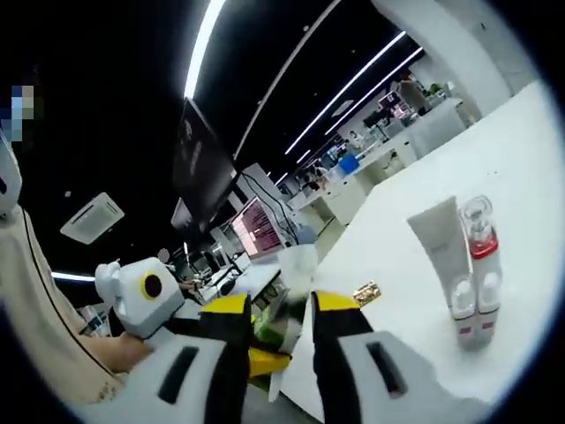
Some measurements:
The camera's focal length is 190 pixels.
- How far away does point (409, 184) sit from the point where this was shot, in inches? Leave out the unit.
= 27.1
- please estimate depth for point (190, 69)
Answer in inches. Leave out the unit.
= 45.6
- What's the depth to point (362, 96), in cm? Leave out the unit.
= 420.1
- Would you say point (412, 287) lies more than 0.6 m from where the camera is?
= no
